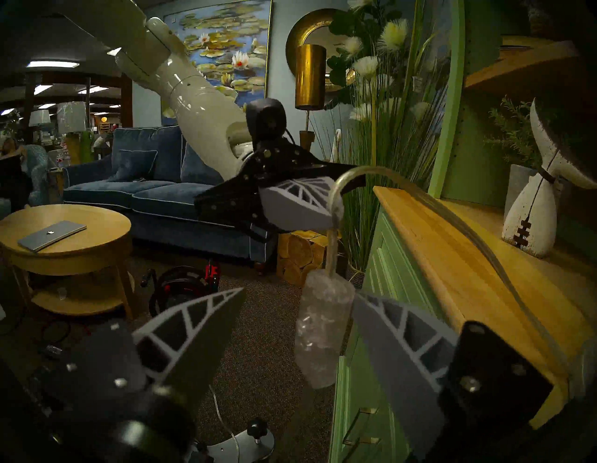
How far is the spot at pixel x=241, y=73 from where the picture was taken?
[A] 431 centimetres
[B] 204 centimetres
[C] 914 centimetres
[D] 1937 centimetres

[B] 204 centimetres

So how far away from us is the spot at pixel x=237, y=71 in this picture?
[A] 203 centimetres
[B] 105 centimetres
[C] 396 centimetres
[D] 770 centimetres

[A] 203 centimetres

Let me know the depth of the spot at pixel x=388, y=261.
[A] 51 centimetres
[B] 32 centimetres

[A] 51 centimetres

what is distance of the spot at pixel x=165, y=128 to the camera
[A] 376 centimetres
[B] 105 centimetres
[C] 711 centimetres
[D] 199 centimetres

[D] 199 centimetres

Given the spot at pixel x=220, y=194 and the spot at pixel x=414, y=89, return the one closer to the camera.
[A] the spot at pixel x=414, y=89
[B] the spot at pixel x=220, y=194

[B] the spot at pixel x=220, y=194

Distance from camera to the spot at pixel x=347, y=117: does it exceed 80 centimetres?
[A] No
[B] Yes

[B] Yes

